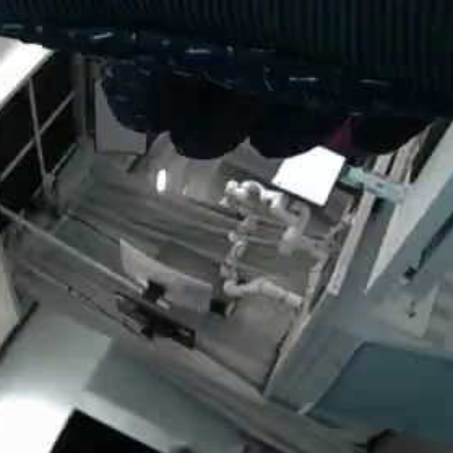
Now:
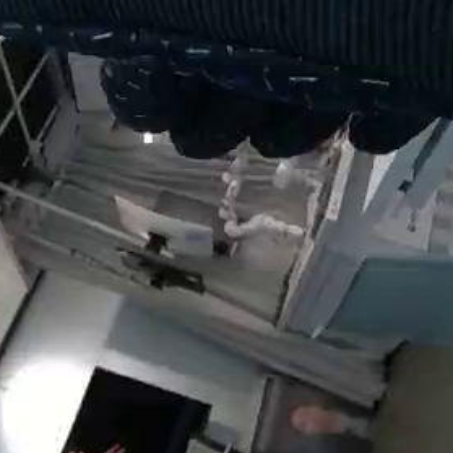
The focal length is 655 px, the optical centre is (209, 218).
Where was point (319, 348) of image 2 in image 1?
[302, 422]
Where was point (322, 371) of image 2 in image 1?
[302, 446]
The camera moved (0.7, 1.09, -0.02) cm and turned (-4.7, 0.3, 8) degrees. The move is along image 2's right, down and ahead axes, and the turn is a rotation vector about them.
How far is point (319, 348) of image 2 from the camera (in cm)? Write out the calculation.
Same point in image 1: (302, 422)
Lens distortion: small
With the camera's turn undone = (302, 422) rotated by (4.7, -0.3, -8) degrees = (320, 350)
Disparity in y = 350 − 348 = 2 px, too small to triangulate
Depth ≈ 381.6 cm
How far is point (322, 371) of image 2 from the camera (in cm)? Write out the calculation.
Same point in image 1: (302, 446)
Lens distortion: small
With the camera's turn undone = (302, 446) rotated by (4.7, -0.3, -8) degrees = (323, 373)
Disparity in y = 373 − 371 = 2 px, too small to triangulate
Depth ≈ 375.5 cm
